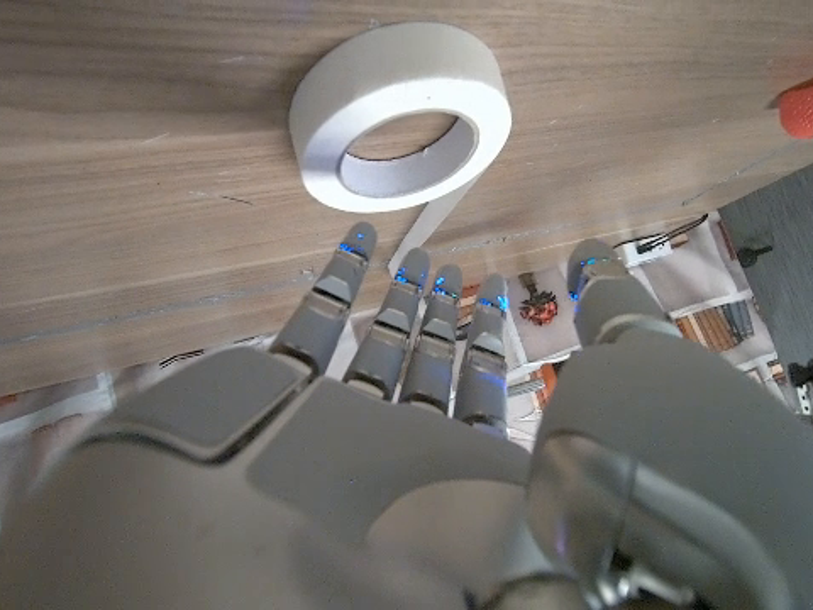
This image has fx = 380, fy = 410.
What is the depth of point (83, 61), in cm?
13.3
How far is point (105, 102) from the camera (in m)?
0.150
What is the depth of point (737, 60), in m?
0.259
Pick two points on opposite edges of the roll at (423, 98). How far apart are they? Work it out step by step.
Real size: about 11.5 cm
Edge pixels: (322, 202), (480, 41)
Size in pixels = sqrt((480 - 322)^2 + (202 - 41)^2) = 226 px
